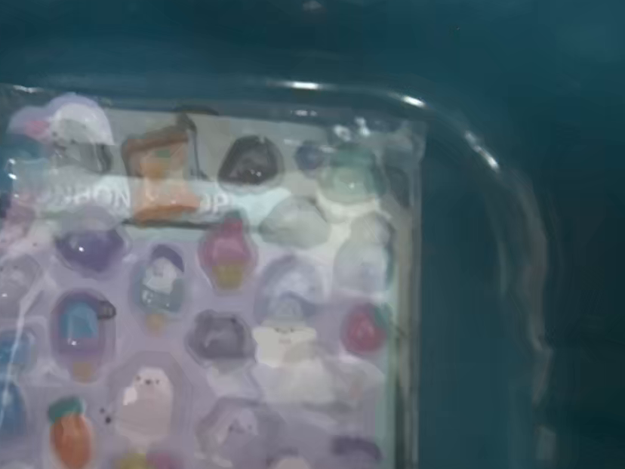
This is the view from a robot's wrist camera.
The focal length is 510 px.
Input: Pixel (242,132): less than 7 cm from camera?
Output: no
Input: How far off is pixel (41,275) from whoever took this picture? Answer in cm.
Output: 9.2 cm
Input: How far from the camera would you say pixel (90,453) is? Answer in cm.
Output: 9.4 cm
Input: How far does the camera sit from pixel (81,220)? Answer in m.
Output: 0.096 m
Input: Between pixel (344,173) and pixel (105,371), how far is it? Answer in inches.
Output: 2.5 in
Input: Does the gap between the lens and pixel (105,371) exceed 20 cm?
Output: no
